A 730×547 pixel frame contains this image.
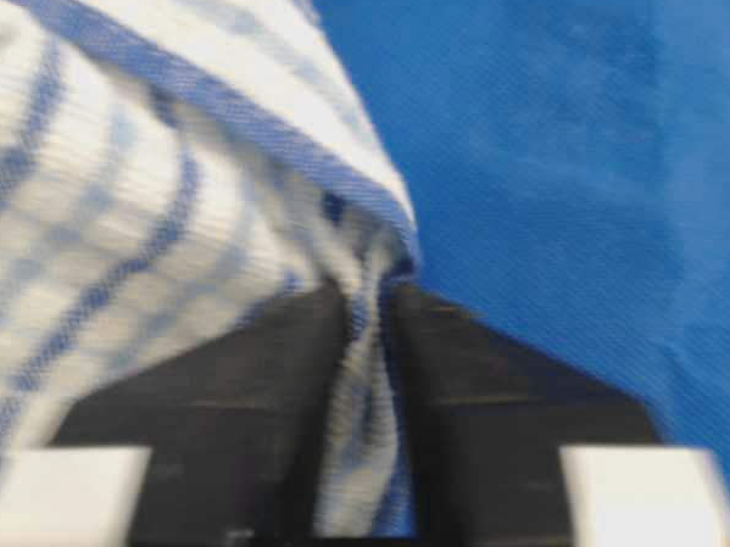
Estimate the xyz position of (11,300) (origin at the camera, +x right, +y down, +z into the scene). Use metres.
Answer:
(-0.065, 0.005, 0.141)

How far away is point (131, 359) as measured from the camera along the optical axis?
151 mm

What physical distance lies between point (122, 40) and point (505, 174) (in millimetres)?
88

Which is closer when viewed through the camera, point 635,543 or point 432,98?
point 635,543

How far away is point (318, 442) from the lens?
13.6 cm

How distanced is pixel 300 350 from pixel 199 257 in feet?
0.105

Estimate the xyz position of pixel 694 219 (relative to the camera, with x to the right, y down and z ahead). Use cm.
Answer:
(7.4, -1.2, 17.4)

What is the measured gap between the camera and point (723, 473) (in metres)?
0.168

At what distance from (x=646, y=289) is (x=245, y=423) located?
0.370 ft

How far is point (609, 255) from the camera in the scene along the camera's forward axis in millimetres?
174

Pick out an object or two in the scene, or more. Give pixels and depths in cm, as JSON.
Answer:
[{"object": "plain blue sheet", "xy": [567, 169], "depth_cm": 17.7}]

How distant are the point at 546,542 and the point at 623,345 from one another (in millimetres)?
97

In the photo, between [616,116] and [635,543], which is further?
[616,116]

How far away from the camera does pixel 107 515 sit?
0.251 feet

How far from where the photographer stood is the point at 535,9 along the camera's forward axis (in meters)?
0.180

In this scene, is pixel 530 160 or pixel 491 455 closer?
pixel 491 455

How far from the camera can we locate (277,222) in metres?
0.144

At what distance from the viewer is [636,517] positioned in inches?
2.85
